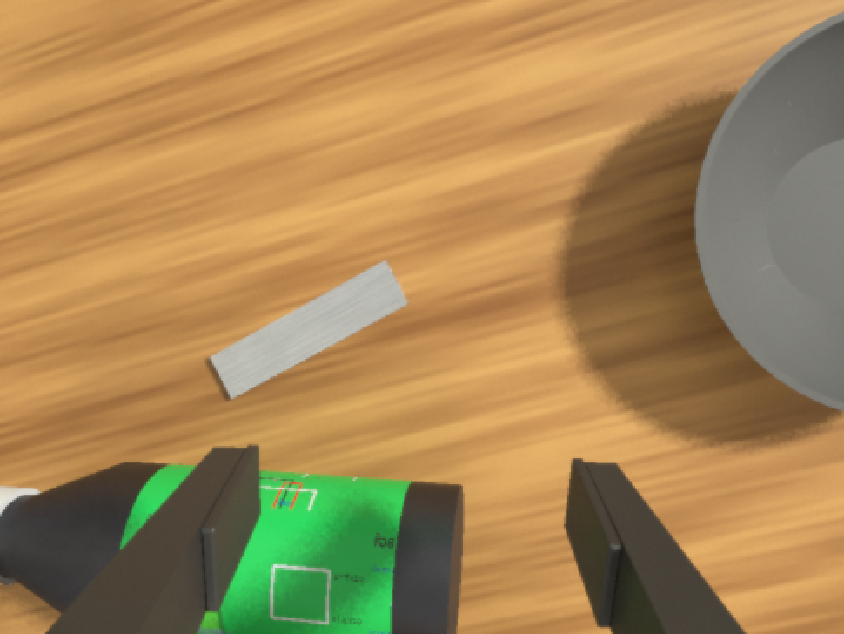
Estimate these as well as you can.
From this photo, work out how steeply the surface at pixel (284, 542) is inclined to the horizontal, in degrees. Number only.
32
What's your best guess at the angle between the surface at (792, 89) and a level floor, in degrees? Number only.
48
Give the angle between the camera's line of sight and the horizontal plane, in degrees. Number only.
82
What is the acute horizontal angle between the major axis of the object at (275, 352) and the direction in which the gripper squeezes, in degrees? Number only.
31
